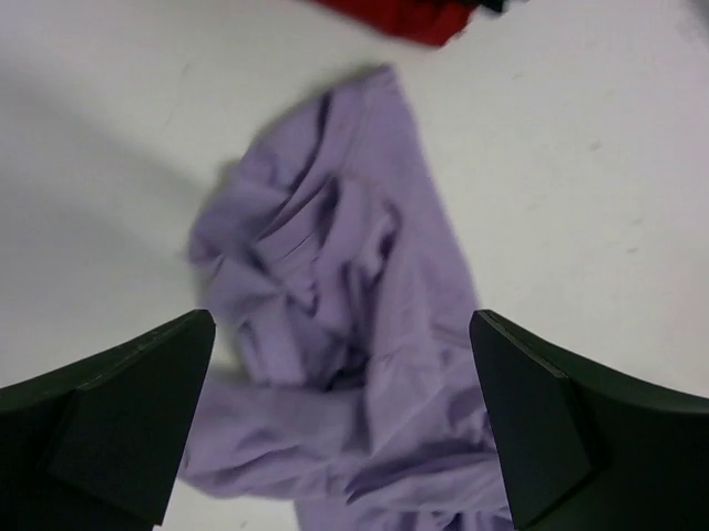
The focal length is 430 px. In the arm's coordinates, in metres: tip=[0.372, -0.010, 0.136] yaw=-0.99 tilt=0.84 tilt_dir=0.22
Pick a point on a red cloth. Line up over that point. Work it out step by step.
Red cloth: at (429, 22)
Spot straight below the gripper: (275, 277)
Offset right in the image: about 0.098 m
Offset up in the image: about 0.157 m
Image right, in the arm's axes = (cos(yaw), sin(yaw)) = (cos(-0.99), sin(-0.99)) = (0.549, -0.836)
Image up, in the arm's axes = (-sin(yaw), cos(yaw)) = (0.836, 0.549)
Move = offset right * image right + offset up * image up = 0.098 * (0.549, -0.836) + 0.157 * (0.836, 0.549) = (0.185, 0.004) m
New position = tip + move = (0.372, -0.010) + (0.185, 0.004) = (0.557, -0.006) m
Length of the move = sqrt(0.185^2 + 0.004^2) = 0.185 m
Lined up before moving (within 0.02 m)? 0.185 >= 0.02, so no
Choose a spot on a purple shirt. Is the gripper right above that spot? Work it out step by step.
Purple shirt: at (326, 249)
Spot straight below the gripper: (275, 277)
Offset right in the image: about 0.030 m
Offset up in the image: about 0.018 m
Image right, in the arm's axes = (cos(yaw), sin(yaw)) = (cos(-0.99), sin(-0.99)) = (0.549, -0.836)
Image up, in the arm's axes = (-sin(yaw), cos(yaw)) = (0.836, 0.549)
Move = offset right * image right + offset up * image up = 0.030 * (0.549, -0.836) + 0.018 * (0.836, 0.549) = (0.032, -0.015) m
New position = tip + move = (0.372, -0.010) + (0.032, -0.015) = (0.404, -0.025) m
Length of the move = sqrt(0.032^2 + (-0.015)^2) = 0.035 m
Lined up (within 0.02 m)? 0.035 >= 0.02, so no
